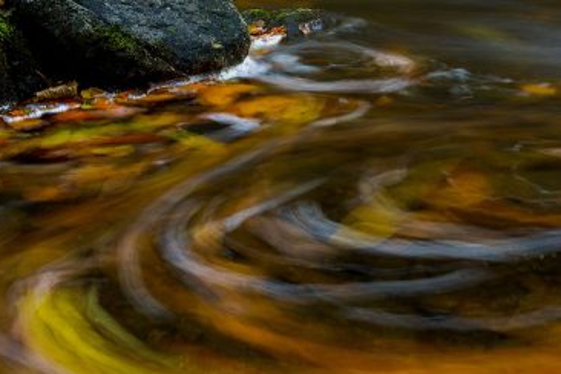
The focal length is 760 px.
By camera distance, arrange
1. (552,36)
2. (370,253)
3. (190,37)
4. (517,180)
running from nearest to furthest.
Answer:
1. (370,253)
2. (517,180)
3. (190,37)
4. (552,36)

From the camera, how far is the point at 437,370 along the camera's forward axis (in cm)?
205

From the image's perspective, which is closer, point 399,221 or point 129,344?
point 129,344

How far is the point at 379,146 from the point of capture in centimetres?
381

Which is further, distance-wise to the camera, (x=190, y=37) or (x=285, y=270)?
(x=190, y=37)

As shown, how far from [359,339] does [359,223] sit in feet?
2.61

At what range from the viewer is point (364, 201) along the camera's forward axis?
123 inches

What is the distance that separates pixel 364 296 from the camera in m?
2.41

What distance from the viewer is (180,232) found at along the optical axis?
117 inches

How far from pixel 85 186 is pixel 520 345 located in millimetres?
2064

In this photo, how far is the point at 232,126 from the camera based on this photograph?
14.2ft

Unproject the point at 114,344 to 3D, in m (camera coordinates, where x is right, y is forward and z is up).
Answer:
(-0.48, 2.24, -0.45)

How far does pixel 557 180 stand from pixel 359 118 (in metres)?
1.43

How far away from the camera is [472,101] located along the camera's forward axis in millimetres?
4658

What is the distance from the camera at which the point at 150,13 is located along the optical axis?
509 cm

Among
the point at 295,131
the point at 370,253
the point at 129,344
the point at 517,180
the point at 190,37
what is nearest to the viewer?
the point at 129,344

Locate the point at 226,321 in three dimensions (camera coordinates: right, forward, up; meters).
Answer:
(-0.16, 2.34, -0.41)

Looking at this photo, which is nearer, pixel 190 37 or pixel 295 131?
pixel 295 131

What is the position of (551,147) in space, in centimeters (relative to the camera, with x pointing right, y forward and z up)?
(132, 364, 19)

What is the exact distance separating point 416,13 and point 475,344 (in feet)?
19.1

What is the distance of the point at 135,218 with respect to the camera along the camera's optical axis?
3.09m

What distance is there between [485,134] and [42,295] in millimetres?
2394

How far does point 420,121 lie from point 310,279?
6.40 ft
